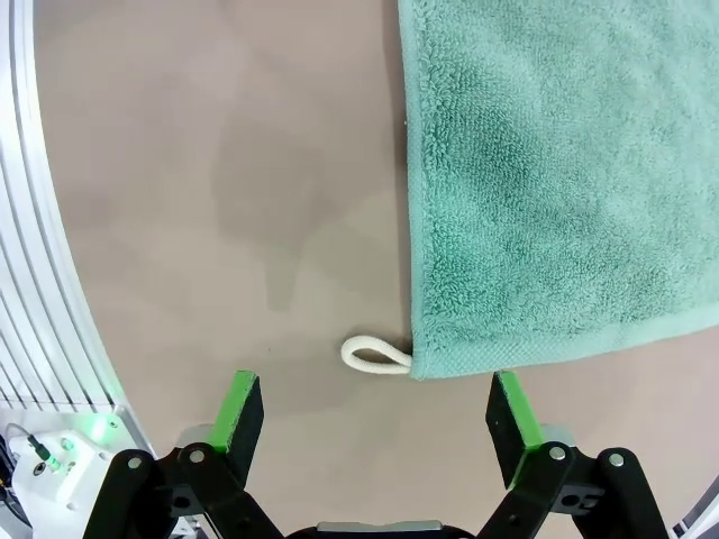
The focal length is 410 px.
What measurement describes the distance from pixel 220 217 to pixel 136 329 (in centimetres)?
7.0

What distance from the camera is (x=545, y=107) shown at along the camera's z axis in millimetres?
138

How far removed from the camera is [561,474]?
0.266 ft

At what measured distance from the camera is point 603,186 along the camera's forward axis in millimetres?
154

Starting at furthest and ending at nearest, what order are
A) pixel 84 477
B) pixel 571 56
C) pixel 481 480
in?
pixel 84 477 > pixel 481 480 > pixel 571 56

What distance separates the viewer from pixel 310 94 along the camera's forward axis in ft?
0.431

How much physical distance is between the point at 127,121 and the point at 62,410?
389 millimetres

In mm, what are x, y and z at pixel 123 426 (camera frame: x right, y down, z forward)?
(-247, 154, 351)

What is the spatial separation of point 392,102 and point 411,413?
14.7 cm

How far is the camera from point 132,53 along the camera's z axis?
0.116 metres

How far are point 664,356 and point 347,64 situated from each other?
9.72 inches

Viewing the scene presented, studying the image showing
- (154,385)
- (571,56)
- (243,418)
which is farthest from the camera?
(154,385)

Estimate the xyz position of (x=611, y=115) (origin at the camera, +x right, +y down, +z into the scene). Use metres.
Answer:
(0.107, -0.069, 0.140)

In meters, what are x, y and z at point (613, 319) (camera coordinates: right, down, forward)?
(0.134, 0.022, 0.186)

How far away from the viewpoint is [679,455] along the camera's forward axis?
27.2cm

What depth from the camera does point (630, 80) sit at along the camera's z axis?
0.133 metres

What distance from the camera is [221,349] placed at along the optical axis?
0.172m

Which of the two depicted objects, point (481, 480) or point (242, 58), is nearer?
point (242, 58)

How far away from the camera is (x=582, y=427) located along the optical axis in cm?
22.2

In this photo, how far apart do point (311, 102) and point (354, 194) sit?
3.7 centimetres

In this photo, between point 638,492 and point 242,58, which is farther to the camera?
point 242,58

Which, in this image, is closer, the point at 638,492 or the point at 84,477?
the point at 638,492

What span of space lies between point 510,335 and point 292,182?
0.393 ft
